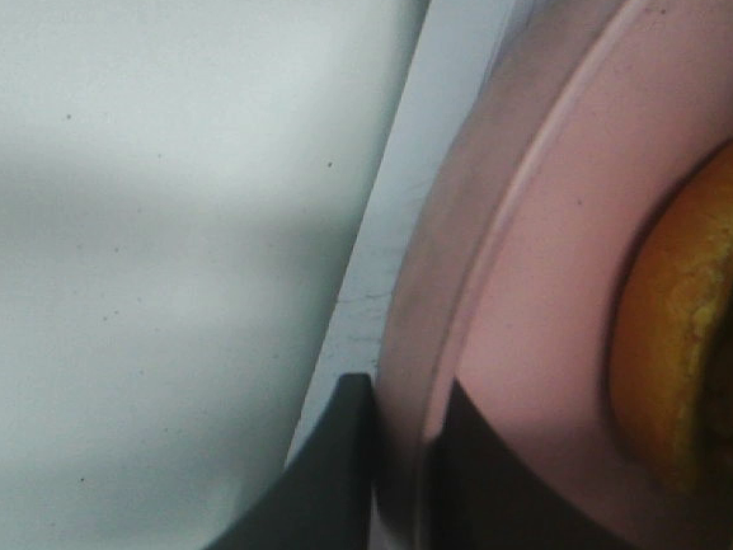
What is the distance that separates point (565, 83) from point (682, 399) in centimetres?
8.4

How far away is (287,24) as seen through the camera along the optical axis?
173mm

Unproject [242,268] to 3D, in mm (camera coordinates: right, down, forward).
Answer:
(-37, -2, 189)

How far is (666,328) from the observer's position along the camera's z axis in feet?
0.43

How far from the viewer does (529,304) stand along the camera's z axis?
0.402ft

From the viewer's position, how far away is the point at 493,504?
75 mm

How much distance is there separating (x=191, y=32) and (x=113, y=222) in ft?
0.17

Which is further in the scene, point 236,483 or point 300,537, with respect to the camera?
point 236,483

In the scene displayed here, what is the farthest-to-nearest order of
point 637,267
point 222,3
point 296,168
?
point 296,168, point 222,3, point 637,267

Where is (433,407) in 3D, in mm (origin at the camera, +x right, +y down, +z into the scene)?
(9, 18, 88)

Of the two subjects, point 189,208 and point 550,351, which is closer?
point 550,351

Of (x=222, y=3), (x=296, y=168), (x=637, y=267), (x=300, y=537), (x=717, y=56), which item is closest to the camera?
(x=300, y=537)

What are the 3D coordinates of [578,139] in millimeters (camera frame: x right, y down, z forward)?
(38, -24, 112)

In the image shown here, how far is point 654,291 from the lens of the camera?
0.13 meters

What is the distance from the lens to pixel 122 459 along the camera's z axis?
187 mm

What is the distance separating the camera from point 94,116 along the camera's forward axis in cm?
15.4

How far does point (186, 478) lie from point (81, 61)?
12.5cm

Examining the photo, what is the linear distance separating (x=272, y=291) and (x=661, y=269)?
0.11 meters

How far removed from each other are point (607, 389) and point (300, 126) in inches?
4.30

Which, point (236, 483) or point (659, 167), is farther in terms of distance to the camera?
point (236, 483)

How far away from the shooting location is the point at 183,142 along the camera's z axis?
0.551ft

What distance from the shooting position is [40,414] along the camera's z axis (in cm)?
17.0

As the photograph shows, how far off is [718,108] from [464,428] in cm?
8.4
